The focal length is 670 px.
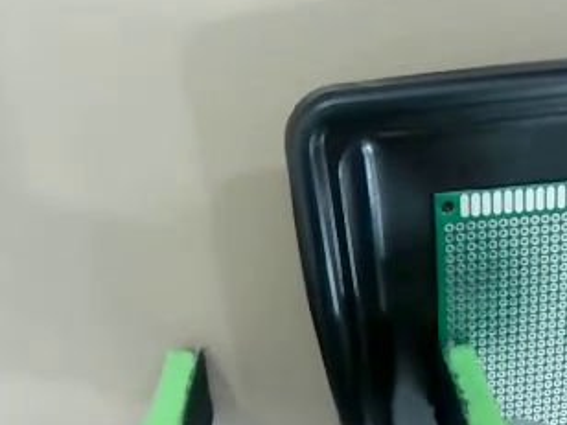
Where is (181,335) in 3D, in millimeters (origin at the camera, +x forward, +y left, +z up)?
(159, 25, -30)

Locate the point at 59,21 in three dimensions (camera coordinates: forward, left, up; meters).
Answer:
(0.137, 0.050, 0.041)

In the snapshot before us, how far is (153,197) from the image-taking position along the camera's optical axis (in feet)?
0.486

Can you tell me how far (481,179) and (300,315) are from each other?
0.052 m

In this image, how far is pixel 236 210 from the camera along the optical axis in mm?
148

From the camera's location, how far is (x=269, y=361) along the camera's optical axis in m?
0.160

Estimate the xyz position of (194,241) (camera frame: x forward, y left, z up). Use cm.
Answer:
(15.1, 2.0, -0.7)

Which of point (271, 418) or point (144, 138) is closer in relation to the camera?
point (144, 138)

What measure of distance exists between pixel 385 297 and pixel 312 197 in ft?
0.153

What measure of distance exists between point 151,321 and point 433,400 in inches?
2.85

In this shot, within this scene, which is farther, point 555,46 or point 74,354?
point 74,354

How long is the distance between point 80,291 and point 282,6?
82 millimetres

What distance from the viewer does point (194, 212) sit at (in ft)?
0.489

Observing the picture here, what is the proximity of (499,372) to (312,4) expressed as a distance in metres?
0.100

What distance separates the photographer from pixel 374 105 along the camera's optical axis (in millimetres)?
109

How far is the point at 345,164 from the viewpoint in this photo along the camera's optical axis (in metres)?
0.127

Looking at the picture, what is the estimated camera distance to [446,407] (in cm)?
13.5

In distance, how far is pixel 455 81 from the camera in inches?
4.19

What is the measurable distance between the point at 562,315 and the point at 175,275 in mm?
94

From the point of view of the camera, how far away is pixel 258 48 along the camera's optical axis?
0.137m

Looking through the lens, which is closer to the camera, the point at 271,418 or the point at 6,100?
the point at 6,100
